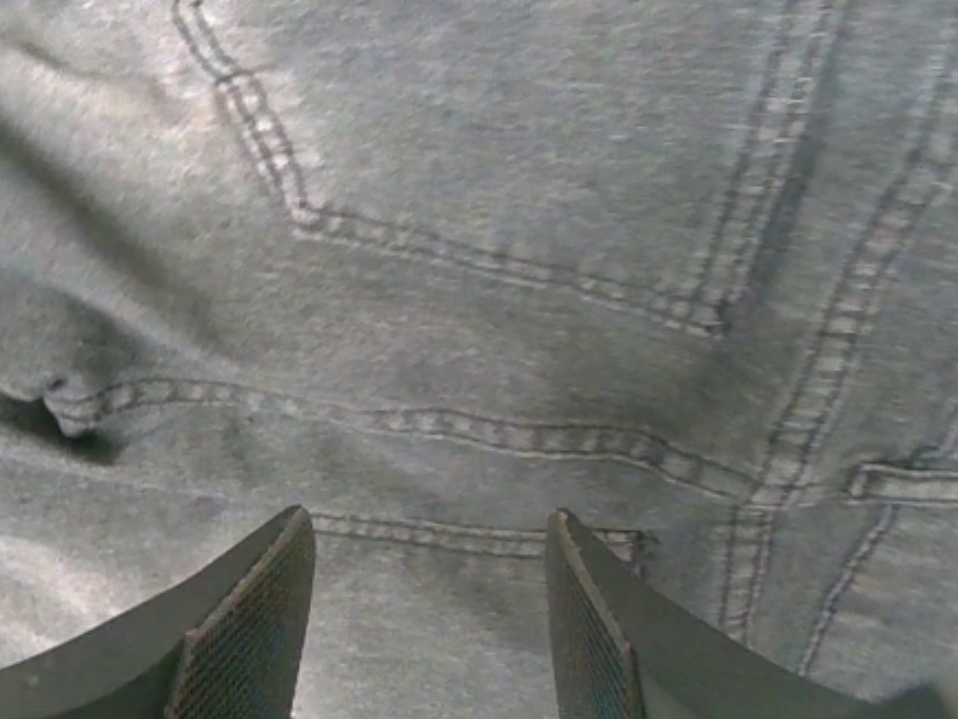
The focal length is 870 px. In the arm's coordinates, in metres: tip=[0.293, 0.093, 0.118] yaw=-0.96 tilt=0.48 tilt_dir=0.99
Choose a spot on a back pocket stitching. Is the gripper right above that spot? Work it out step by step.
Back pocket stitching: at (462, 258)
Spot straight below the gripper: (512, 329)
Offset right in the picture: about -0.015 m
Offset up in the picture: about 0.019 m
Picture right, in the arm's axes = (cos(yaw), sin(yaw)) = (cos(-0.96), sin(-0.96)) = (0.574, -0.819)
Picture up, in the arm's axes = (-sin(yaw), cos(yaw)) = (0.819, 0.574)
Move = offset right * picture right + offset up * picture up = -0.015 * (0.574, -0.819) + 0.019 * (0.819, 0.574) = (0.007, 0.023) m
Target = tip + move = (0.293, 0.093) + (0.007, 0.023) = (0.300, 0.116) m
Distance to move = sqrt(0.007^2 + 0.023^2) = 0.024 m
Lined up (within 0.02 m)? 0.024 >= 0.02, so no
